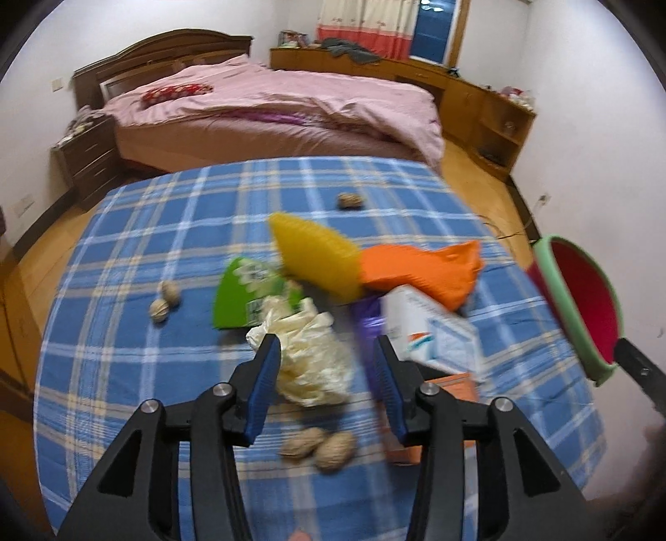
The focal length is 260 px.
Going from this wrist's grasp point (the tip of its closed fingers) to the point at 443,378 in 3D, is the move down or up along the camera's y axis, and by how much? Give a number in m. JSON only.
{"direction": "down", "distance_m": 0.022}

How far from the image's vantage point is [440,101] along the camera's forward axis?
2.253 meters

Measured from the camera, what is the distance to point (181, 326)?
0.567ft

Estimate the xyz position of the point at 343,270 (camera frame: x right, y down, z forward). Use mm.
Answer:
(9, -3, 174)

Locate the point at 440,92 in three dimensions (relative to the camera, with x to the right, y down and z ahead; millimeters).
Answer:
(1264, -2099, 2174)

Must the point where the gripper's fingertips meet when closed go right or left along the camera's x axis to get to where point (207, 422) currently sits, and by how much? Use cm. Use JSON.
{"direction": "left", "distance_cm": 3.5}

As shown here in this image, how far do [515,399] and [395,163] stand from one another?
387 millimetres

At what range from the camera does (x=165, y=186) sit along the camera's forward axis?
0.298m

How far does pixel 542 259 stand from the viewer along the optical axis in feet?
0.807

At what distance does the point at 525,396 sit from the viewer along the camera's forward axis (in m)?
0.154

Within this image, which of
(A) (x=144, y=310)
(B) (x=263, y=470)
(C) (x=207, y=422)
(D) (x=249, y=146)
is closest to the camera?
(C) (x=207, y=422)

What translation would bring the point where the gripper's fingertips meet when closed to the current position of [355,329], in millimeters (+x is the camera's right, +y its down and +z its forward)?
(20, 6, 56)

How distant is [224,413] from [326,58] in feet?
11.387

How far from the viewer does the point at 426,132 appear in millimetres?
708

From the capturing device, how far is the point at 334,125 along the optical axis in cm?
76.8

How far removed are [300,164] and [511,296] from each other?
33.3cm

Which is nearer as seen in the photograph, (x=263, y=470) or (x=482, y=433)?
(x=482, y=433)

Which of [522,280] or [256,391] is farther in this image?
[522,280]

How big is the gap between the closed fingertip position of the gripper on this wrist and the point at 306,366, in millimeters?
20

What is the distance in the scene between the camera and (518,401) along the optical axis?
5.97 inches

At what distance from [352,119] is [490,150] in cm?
222.0

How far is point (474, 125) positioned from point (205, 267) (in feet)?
9.687

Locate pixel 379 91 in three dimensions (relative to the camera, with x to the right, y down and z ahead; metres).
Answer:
(0.303, -1.114, 1.237)

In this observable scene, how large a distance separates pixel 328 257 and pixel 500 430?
0.143 meters

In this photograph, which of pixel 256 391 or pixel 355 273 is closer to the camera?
pixel 256 391

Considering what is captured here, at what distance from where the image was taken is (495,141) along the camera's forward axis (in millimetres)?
1939

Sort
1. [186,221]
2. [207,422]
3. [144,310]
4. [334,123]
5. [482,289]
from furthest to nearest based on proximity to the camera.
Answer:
1. [334,123]
2. [186,221]
3. [482,289]
4. [144,310]
5. [207,422]
